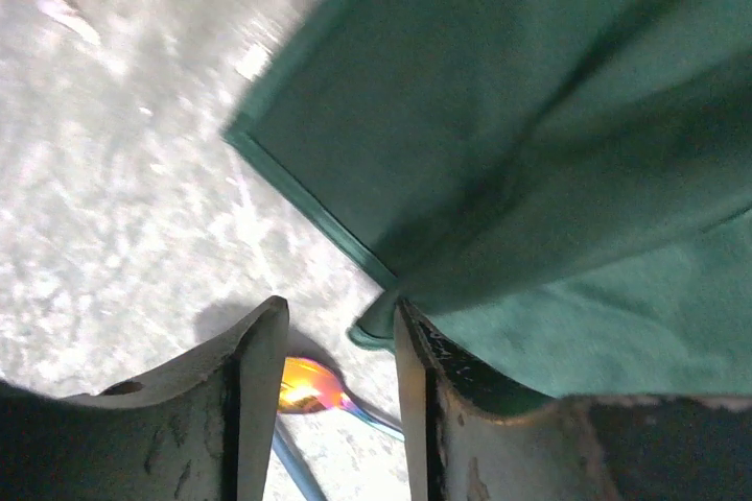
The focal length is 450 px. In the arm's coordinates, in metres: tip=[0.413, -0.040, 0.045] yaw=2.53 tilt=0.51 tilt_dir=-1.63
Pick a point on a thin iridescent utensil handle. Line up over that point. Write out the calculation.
Thin iridescent utensil handle: at (351, 407)
Spot straight below the gripper: (366, 262)
Offset right in the picture ~ -0.006 m
Offset up in the picture ~ -0.079 m
Picture right, in the arm's axes = (cos(yaw), sin(yaw)) = (cos(2.53), sin(2.53)) = (-0.819, 0.574)
Picture up, in the arm's axes = (-sin(yaw), cos(yaw)) = (-0.574, -0.819)
Move = offset right * picture right + offset up * picture up = -0.006 * (-0.819, 0.574) + (-0.079) * (-0.574, -0.819) = (0.050, 0.061) m
Target = tip + move = (0.413, -0.040) + (0.050, 0.061) = (0.463, 0.021) m
Length of the move = sqrt(0.050**2 + 0.061**2) = 0.079 m
Already lined up (within 0.02 m)? 0.079 >= 0.02, so no
